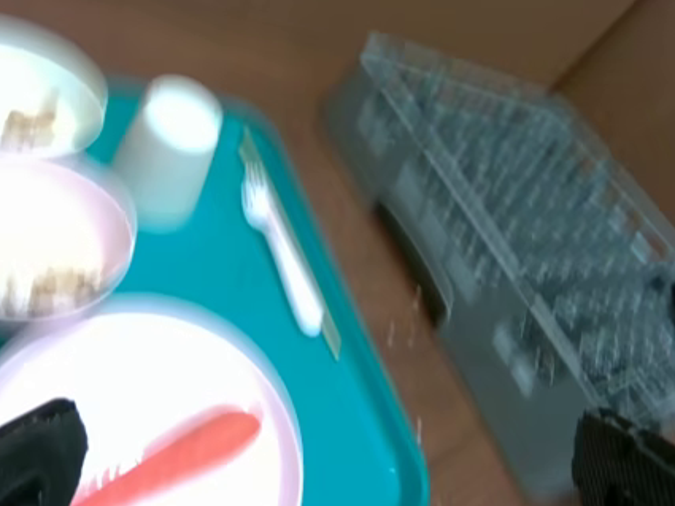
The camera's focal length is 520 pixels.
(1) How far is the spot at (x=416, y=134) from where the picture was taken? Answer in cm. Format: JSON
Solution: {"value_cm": 53.6}
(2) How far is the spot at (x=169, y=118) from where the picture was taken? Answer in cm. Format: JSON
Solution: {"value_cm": 35.8}
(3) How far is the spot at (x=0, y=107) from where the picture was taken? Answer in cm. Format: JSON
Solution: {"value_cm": 38.4}
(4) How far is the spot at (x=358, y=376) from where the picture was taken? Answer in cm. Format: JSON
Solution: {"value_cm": 42.1}
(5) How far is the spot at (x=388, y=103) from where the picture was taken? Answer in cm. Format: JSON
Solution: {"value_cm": 56.1}
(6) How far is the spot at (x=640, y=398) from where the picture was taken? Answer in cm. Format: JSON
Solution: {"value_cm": 44.6}
